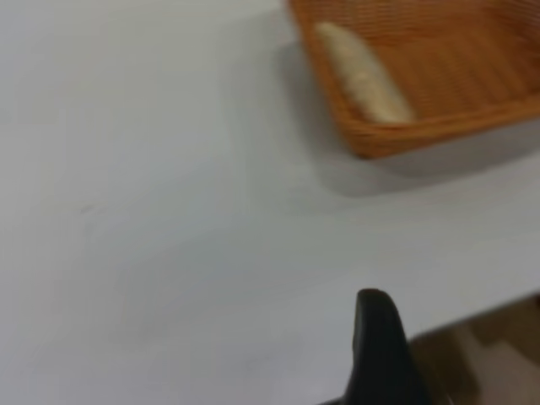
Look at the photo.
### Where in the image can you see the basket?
(439, 126)

